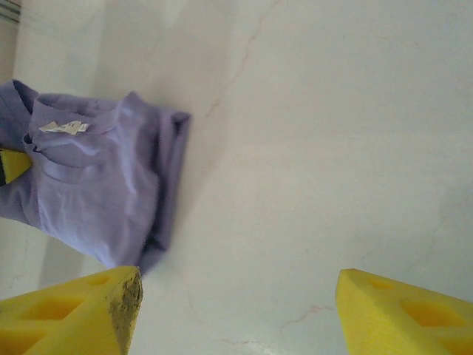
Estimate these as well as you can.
approach-axis distance from the jaw tips to the small white label at (65, 127) - 223 millimetres
the small white label at (65, 127) left or right of hand - left
